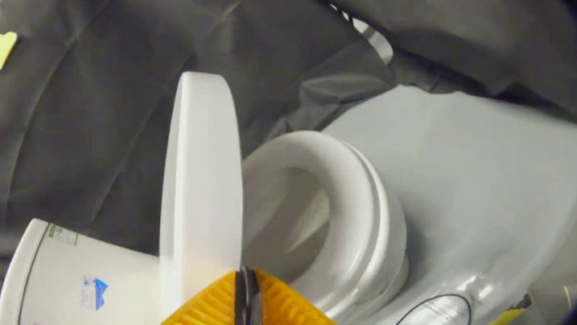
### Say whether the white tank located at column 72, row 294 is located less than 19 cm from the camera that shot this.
No

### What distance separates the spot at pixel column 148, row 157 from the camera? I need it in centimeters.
90.8 cm

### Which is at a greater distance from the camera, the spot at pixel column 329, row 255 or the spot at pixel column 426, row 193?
The spot at pixel column 426, row 193

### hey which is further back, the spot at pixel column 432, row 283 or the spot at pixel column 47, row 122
The spot at pixel column 47, row 122

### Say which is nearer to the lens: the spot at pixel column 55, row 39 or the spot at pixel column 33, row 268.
The spot at pixel column 33, row 268

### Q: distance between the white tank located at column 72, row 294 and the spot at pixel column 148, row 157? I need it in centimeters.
71.9 cm

